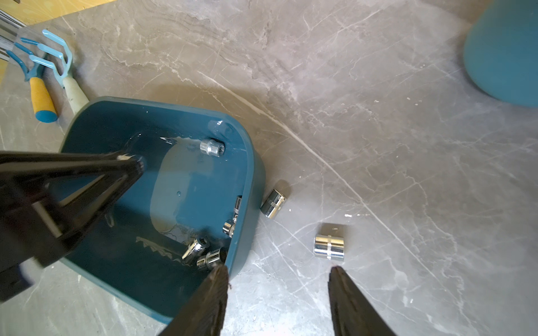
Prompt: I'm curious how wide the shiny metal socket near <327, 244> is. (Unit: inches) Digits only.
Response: 1.0

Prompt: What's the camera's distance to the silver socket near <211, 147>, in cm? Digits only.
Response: 22.1

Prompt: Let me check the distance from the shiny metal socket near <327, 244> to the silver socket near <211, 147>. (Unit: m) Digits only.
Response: 0.156

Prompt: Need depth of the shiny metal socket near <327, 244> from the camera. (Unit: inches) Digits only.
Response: 6.8

